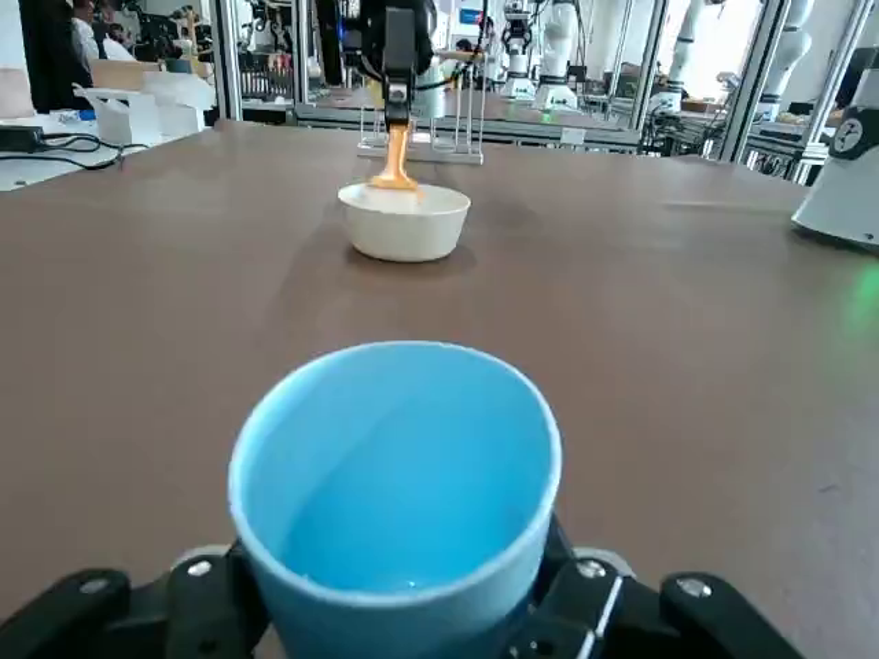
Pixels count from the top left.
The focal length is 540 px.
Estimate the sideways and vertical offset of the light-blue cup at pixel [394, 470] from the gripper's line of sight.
left: 0.5 cm; up: 1.3 cm
